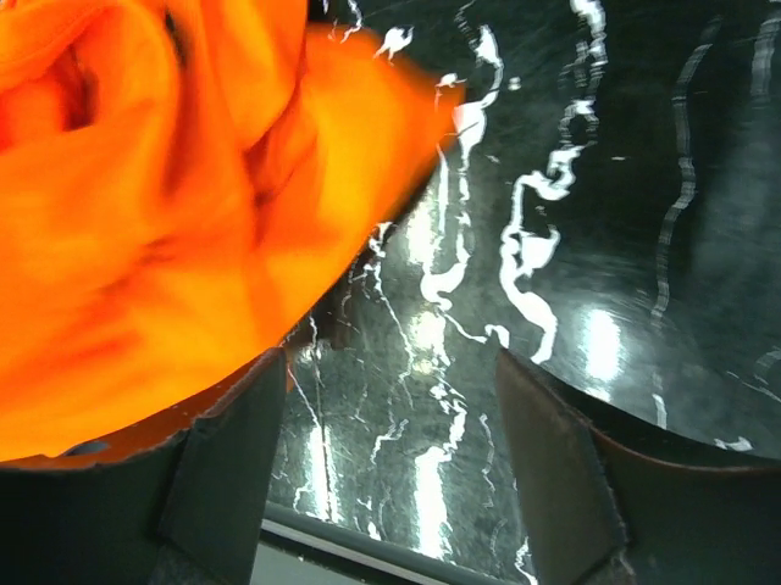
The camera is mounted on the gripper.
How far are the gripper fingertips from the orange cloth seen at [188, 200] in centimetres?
11.4 centimetres.
